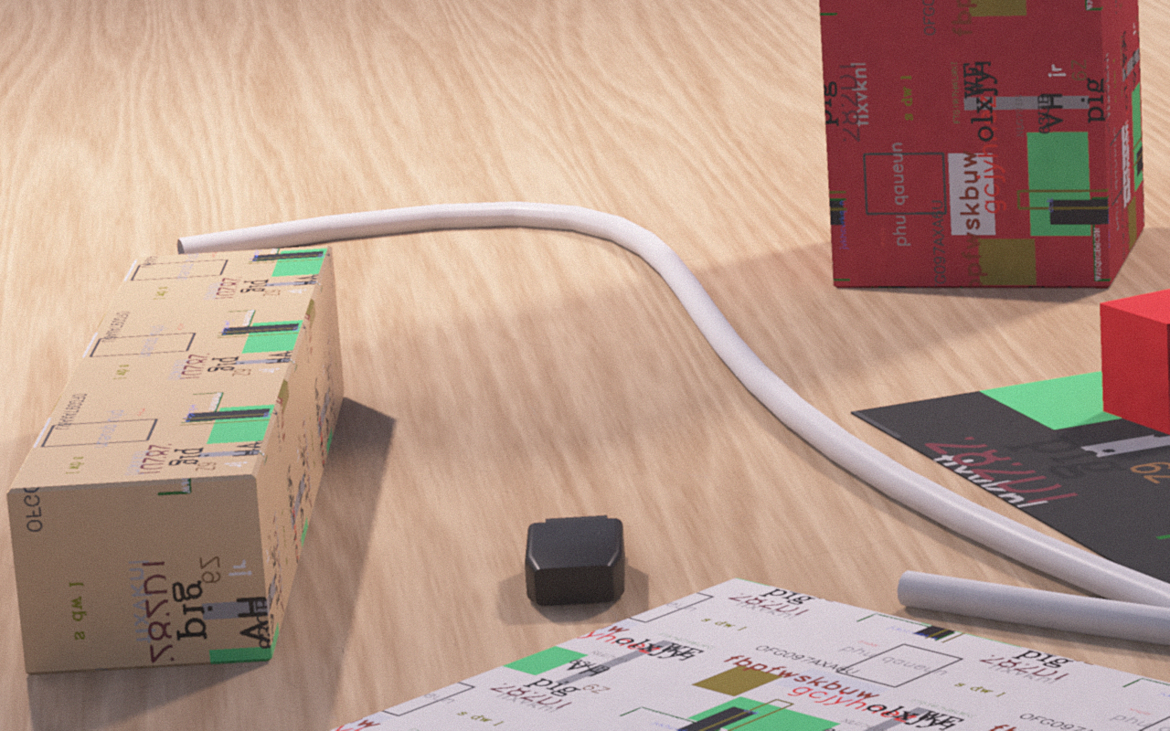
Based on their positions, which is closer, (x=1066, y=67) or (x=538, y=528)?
(x=538, y=528)

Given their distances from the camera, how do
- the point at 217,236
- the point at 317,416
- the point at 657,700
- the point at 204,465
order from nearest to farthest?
the point at 657,700
the point at 204,465
the point at 317,416
the point at 217,236

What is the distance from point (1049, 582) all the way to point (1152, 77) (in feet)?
1.68

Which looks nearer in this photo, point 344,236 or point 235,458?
point 235,458

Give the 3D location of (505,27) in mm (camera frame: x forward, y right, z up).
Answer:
(1390, -29, 122)

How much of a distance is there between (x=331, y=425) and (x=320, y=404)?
23mm

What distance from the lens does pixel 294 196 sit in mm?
1126

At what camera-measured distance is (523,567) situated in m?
0.76

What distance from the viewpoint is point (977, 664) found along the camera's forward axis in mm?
663

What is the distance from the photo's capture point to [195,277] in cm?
86.8

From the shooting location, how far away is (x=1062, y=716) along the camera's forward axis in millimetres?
635

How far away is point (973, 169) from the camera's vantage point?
3.130 ft

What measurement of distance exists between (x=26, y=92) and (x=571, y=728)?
0.72 meters

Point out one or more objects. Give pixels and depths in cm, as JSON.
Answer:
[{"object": "box", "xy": [180, 466], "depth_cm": 71.7}]

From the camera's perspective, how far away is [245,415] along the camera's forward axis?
749 mm

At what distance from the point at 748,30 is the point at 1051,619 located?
0.67m

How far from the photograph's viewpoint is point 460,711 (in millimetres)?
657

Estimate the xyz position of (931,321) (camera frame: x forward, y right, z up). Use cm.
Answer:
(93.4, 8.4, 1.1)
